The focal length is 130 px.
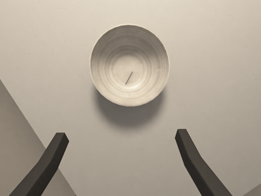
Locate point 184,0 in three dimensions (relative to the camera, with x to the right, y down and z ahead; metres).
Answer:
(0.147, -0.264, 0.343)

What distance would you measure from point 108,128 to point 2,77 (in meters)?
0.279

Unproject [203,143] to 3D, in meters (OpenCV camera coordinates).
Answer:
(0.218, 0.135, 0.374)

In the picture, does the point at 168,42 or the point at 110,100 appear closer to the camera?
the point at 110,100

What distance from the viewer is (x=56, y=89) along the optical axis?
1.036 ft

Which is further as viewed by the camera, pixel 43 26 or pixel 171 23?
pixel 171 23

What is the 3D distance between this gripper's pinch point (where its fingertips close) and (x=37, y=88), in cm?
29.4

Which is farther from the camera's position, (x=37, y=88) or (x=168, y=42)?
(x=168, y=42)

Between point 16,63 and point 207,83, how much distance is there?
50.2 cm

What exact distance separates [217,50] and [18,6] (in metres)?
0.523

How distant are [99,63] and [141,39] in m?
0.117

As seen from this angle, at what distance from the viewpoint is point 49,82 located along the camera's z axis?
313 millimetres

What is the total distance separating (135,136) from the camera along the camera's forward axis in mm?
348

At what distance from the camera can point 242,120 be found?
38.6 centimetres

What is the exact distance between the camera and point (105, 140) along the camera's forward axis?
13.31 inches

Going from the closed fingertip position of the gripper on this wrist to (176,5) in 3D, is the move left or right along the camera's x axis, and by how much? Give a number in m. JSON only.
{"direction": "right", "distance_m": 0.134}

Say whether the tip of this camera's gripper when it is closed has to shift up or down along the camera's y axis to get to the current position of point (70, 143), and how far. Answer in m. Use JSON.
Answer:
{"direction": "down", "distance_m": 0.080}

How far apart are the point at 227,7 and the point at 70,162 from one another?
0.610 meters

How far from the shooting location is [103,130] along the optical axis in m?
0.336

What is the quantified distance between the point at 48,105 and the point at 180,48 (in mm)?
378

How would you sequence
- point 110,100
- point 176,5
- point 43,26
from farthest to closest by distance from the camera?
point 176,5
point 43,26
point 110,100

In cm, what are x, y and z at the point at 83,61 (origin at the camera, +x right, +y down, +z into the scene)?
(-11.9, -9.1, 32.0)

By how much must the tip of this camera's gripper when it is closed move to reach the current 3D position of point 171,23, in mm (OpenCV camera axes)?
(121, -239, 216)

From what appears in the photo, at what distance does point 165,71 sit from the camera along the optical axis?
295 mm

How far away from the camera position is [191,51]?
1.160ft

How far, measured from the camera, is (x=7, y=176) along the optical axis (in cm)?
114.0

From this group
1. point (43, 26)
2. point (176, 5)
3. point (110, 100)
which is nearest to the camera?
point (110, 100)
